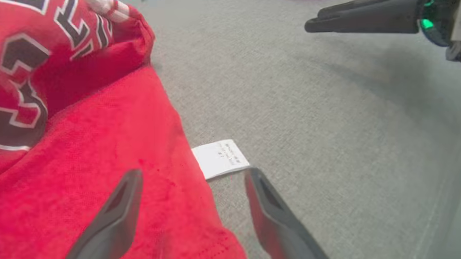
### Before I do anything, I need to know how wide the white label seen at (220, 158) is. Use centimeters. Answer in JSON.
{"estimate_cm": 2.9}

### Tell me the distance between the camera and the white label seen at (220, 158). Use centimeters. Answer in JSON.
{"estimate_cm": 16.7}

